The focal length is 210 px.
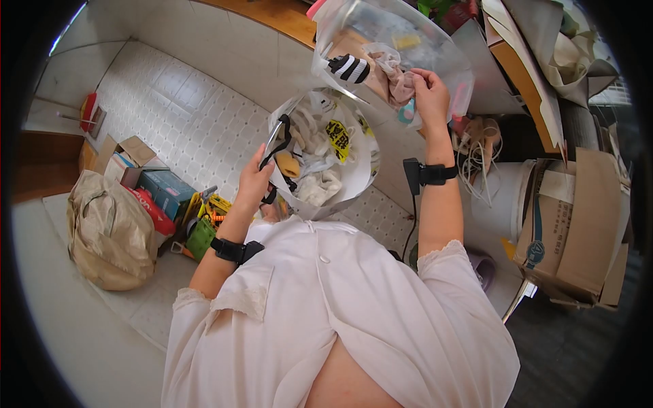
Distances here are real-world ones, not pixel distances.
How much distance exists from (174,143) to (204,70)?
0.553 metres

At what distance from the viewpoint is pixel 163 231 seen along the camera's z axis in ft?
2.533

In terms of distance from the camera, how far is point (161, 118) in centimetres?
107.2

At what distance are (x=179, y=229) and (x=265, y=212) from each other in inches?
22.49

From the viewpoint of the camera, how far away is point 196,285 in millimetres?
299

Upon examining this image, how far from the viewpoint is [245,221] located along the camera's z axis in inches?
14.41

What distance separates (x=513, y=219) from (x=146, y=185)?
5.220 feet

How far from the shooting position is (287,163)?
62.6 cm

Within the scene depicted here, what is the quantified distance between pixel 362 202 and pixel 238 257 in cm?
122.2

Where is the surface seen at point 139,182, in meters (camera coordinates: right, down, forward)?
(-1.077, -0.123, 0.799)

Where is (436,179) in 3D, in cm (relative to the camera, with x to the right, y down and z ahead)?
(19.1, -4.5, 34.1)

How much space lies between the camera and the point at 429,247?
1.141ft

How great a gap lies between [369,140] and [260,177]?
0.383 meters

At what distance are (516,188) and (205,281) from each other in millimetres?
762

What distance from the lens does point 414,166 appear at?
14.64 inches

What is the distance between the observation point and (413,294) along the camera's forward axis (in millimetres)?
204

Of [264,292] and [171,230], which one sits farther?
[171,230]

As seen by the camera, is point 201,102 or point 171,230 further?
point 201,102

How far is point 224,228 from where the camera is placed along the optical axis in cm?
35.0

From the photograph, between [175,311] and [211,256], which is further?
[211,256]

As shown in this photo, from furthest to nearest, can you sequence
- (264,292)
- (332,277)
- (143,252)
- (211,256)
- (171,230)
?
(171,230), (143,252), (211,256), (332,277), (264,292)

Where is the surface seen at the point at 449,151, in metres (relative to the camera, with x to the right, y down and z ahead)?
(0.213, -0.094, 0.323)

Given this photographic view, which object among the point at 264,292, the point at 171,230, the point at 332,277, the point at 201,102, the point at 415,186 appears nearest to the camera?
the point at 264,292
